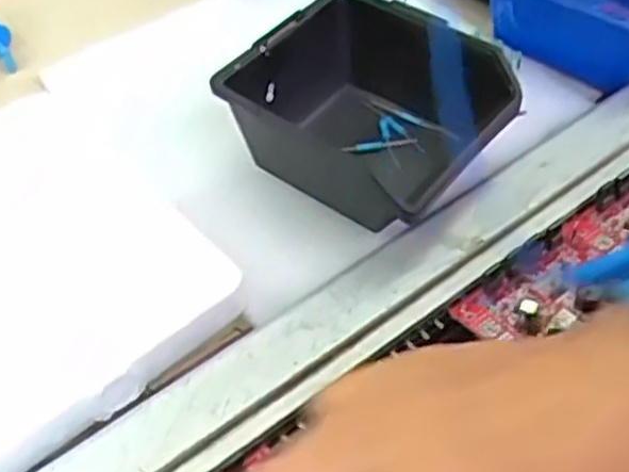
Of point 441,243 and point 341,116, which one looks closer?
point 441,243

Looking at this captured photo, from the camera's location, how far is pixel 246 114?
430mm

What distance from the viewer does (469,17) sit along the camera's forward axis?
59.1cm

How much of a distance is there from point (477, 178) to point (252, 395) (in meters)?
0.176

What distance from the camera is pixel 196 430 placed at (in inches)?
14.10

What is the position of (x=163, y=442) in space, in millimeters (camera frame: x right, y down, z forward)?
(-65, 90, 356)

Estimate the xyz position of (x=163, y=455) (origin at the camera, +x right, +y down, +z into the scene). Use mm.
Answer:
(-65, 94, 352)

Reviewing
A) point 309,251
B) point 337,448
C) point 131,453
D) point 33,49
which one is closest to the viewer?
point 337,448

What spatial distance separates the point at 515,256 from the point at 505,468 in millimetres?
217

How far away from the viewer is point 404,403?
0.230 metres

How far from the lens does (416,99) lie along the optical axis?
1.622 feet

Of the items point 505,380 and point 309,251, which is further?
point 309,251

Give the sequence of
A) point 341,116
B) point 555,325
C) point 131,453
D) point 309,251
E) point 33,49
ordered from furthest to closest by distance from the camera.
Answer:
point 33,49
point 341,116
point 309,251
point 555,325
point 131,453

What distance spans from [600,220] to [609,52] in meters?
0.143

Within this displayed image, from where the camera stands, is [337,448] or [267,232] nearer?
[337,448]

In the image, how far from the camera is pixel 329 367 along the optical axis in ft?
1.232

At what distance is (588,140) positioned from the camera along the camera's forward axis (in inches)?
18.40

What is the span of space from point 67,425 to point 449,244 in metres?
0.205

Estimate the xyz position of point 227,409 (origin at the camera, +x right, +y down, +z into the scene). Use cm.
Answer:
(-3.9, 7.7, 36.3)

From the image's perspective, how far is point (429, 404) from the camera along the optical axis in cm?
22.8

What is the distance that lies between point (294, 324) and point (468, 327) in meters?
0.086

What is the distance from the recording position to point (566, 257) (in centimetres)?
42.4

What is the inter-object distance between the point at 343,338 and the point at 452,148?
0.165 meters
